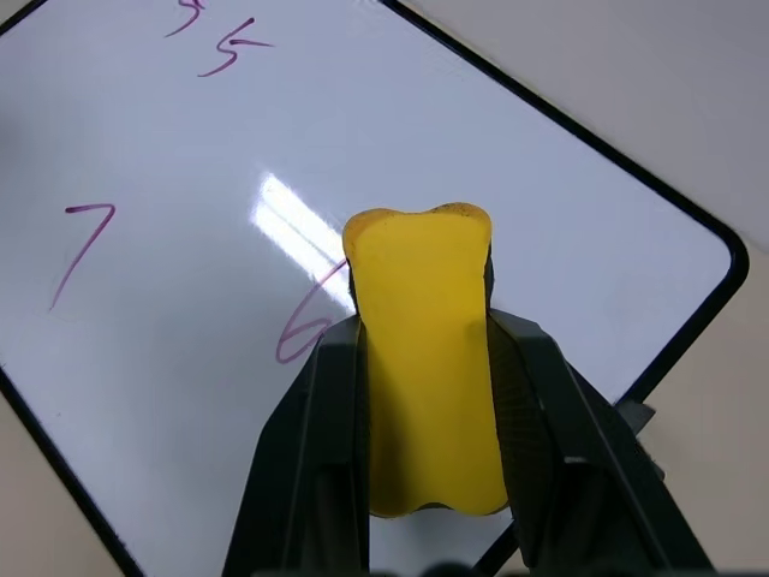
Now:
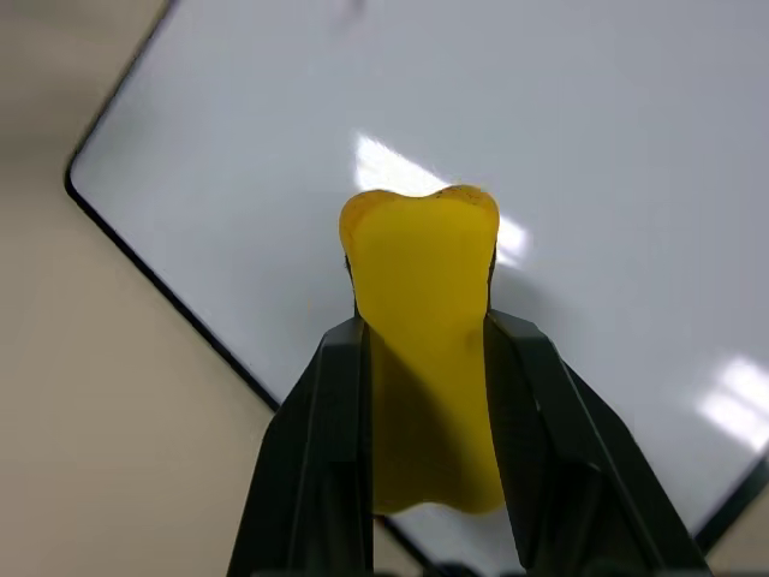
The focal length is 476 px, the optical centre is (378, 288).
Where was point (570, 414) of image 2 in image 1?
on the gripper
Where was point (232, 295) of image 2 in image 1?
[23, 322]
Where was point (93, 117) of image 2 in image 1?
out of view
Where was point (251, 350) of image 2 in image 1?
[31, 386]
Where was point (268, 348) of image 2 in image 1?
[51, 386]
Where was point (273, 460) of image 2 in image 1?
on the gripper
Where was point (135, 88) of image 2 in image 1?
out of view
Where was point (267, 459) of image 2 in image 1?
on the gripper
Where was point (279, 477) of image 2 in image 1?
on the gripper
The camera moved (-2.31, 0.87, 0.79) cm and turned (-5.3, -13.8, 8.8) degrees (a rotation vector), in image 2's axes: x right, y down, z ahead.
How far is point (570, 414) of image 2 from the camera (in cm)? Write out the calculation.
Match in image 1: it moves with the camera, so can't triangulate
Depth by eye ≈ 6.7 cm
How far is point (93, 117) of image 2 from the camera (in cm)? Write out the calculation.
Match in image 1: out of view, so can't triangulate
Depth by eye ≈ 21.4 cm
